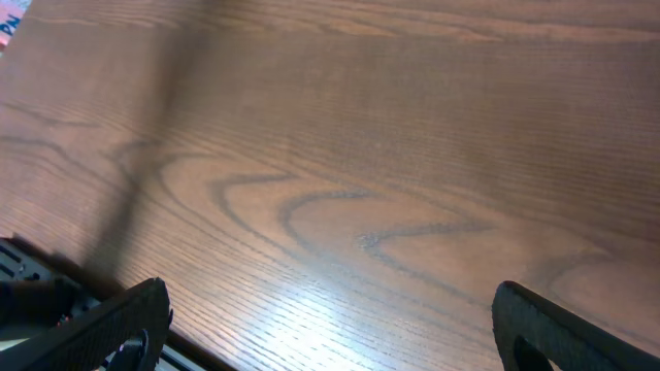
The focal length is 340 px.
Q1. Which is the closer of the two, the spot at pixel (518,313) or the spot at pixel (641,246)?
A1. spot at pixel (518,313)

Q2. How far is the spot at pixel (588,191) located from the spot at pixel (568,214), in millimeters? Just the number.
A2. 24

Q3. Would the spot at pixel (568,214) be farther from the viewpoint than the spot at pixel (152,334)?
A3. Yes

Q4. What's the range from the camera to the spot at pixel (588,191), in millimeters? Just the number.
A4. 260

